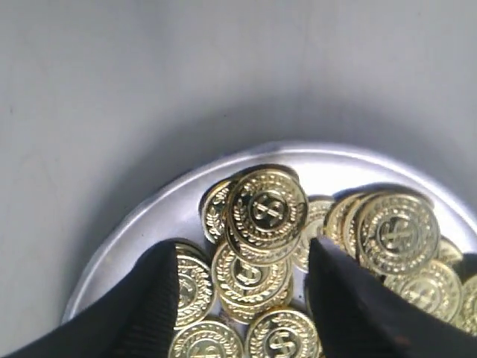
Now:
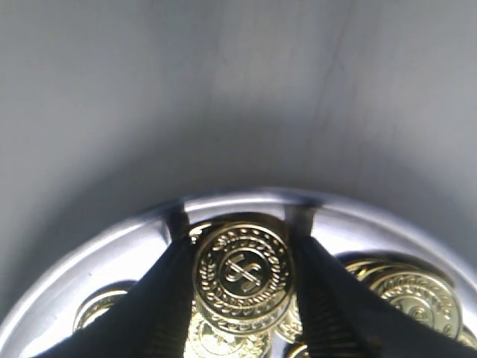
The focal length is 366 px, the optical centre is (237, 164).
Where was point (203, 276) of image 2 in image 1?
[237, 218]
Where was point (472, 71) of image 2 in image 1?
[416, 37]
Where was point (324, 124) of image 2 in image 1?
[310, 92]
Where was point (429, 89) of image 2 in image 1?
[385, 55]
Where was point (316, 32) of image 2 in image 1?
[293, 23]
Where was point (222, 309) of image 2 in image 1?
[255, 243]
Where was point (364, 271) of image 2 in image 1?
[357, 201]
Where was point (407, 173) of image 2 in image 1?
[379, 122]
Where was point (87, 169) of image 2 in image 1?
[131, 152]
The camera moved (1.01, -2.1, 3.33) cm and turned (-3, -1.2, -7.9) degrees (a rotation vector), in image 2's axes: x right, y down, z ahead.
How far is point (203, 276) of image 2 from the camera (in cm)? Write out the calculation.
Match in image 1: (237, 218)
Lens distortion: small
With the camera's turn undone = (237, 218) rotated by (3, 1.2, 7.9) degrees = (239, 199)
Shift in y = 199 − 276 = -77 px
Pixels from centre = 199 − 164 = 35 px
Depth = (focal length × move down − pixels from centre × move ahead) / shift = (366 × (-2.1) − 35 × 3.33) / (-77) = (-768.6 − 116.55) / (-77) = -885.15 / (-77) = 11.5 cm
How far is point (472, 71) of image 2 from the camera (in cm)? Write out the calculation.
Match in image 1: (416, 37)
Lens distortion: small
With the camera's turn undone = (416, 37) rotated by (3, 1.2, 7.9) degrees = (447, 41)
Shift in y = 41 − 71 = -30 px
Pixels from centre = 41 − 164 = -123 px
Depth = (focal length × move down − pixels from centre × move ahead) / shift = (366 × (-2.1) − (-123) × 3.33) / (-30) = (-768.6 − (-409.59)) / (-30) = -359.01 / (-30) = 12.0 cm
